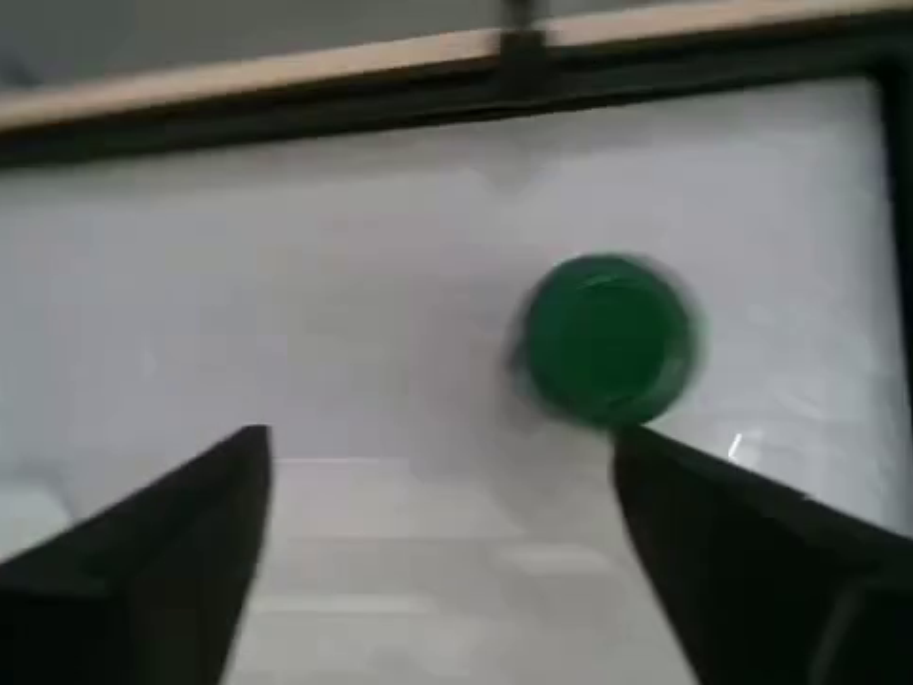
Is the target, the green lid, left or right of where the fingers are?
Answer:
Pretty sure it's right.
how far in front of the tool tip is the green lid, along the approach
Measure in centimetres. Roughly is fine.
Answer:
Still 5cm.
